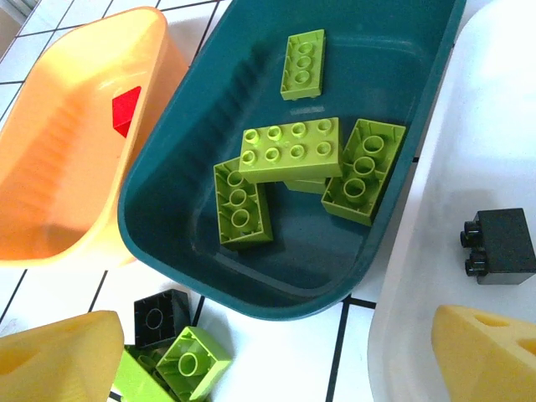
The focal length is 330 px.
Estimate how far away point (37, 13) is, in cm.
55.3
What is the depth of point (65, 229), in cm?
31.1
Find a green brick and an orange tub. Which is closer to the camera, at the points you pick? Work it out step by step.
Green brick: at (353, 196), depth ~ 19.8 cm
Orange tub: at (65, 161), depth ~ 34.6 cm
Comparison: 19.8 < 34.6
Closer to the camera: green brick
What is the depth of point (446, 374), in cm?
8.7
